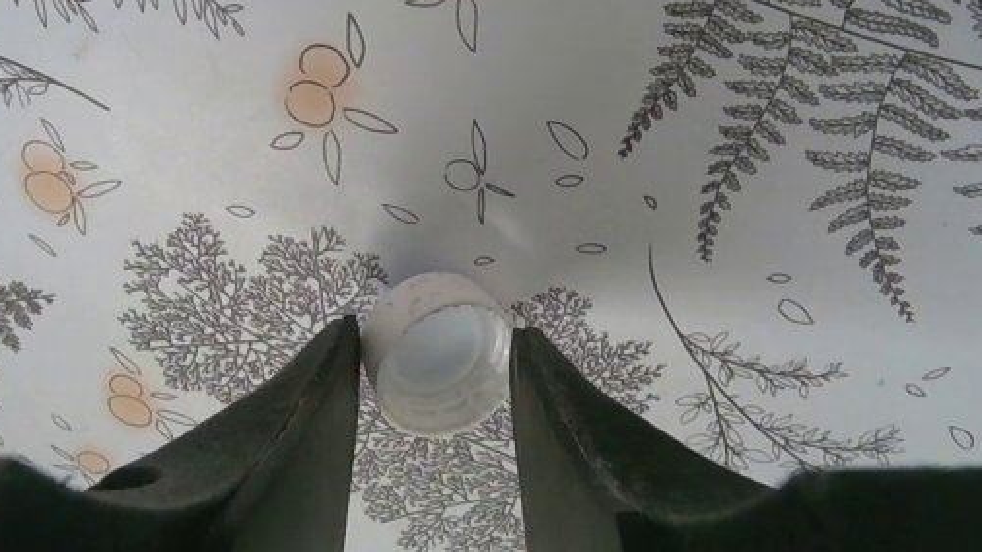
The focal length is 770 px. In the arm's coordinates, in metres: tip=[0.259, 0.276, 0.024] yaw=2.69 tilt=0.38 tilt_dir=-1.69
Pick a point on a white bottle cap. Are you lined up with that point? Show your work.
White bottle cap: pixel (436, 348)
Where the gripper would land: (434, 338)
Error right in the image ≈ 0.001 m
Error up in the image ≈ 0.000 m
Image right, in the arm's axes = (cos(yaw), sin(yaw)) = (cos(2.69), sin(2.69)) = (-0.900, 0.436)
Image up, in the arm's axes = (-sin(yaw), cos(yaw)) = (-0.436, -0.900)
Move = error right × image right + error up × image up = 0.001 × (-0.900, 0.436) + 0.000 × (-0.436, -0.900) = (-0.001, 0.000) m
New position = tip + move = (0.259, 0.276) + (-0.001, 0.000) = (0.258, 0.276) m
Length of the move = √((-0.001)² + 0.000²) = 0.001 m
Lined up (within 0.02 m)? 0.001 < 0.02, so yes
